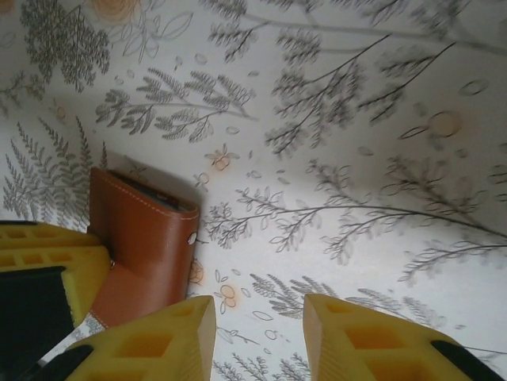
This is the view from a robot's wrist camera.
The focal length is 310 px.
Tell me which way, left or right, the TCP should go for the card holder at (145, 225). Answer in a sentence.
Compared with the jaws, the card holder is off to the left.
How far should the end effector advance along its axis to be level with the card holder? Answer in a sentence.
The forward distance from the fingertips along the gripper's pointing direction to the card holder is 6.9 cm.
